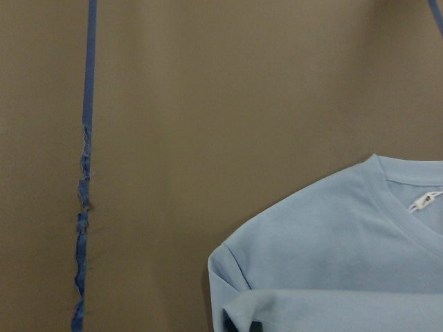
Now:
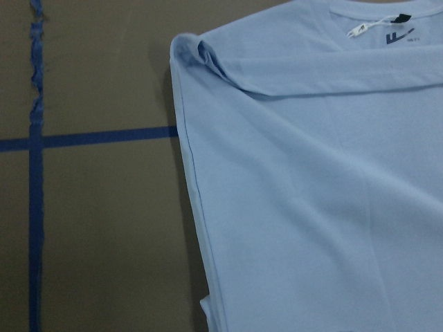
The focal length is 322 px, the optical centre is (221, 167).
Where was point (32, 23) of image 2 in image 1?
[79, 214]
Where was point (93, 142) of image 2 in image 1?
out of view
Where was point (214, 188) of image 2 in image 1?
out of view
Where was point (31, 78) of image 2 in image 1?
[74, 279]
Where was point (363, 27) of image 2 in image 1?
[428, 198]
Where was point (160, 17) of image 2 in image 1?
[200, 200]
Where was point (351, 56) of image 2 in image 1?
[413, 238]
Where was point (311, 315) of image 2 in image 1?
out of view
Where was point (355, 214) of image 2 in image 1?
out of view
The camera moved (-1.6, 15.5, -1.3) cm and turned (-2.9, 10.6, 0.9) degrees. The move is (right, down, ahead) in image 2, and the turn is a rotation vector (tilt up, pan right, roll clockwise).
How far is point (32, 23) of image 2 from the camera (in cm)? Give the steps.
In image 1: (79, 214)
Lens distortion: small
Without the rotation = (79, 214) rotated by (2.9, -10.6, -0.9) degrees = (3, 205)
Parallax in y = 205 - 23 = 182 px
Pixels from centre = 205 - 167 = 38 px
Depth = (focal length * move down - pixels from centre * move ahead) / parallax = (322 * 15.5 - 38 * (-1.3)) / 182 = (4991 - (-49.4)) / 182 = 5040.4 / 182 = 27.7 cm
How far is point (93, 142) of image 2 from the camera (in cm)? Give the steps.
In image 1: out of view, so can't triangulate
Estimated depth ≈ 25.2 cm
